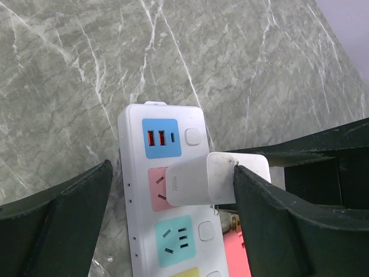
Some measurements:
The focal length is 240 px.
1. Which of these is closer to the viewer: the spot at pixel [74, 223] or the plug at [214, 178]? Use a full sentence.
Comparing the spot at pixel [74, 223] and the plug at [214, 178], the smaller distance from the camera belongs to the spot at pixel [74, 223].
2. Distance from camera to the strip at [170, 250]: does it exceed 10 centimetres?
yes
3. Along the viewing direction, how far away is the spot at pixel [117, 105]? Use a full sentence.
Along the camera's viewing axis, the spot at pixel [117, 105] is 22.5 centimetres out.
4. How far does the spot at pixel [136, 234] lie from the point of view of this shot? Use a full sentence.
The spot at pixel [136, 234] is at a depth of 18.1 centimetres.
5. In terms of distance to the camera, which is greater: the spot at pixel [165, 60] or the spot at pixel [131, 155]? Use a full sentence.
Comparing how far the spot at pixel [165, 60] and the spot at pixel [131, 155] are from the camera, the farther is the spot at pixel [165, 60].
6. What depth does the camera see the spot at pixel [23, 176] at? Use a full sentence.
From where the picture was taken, the spot at pixel [23, 176] is about 17.4 centimetres away.
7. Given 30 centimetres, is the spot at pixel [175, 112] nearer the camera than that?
yes
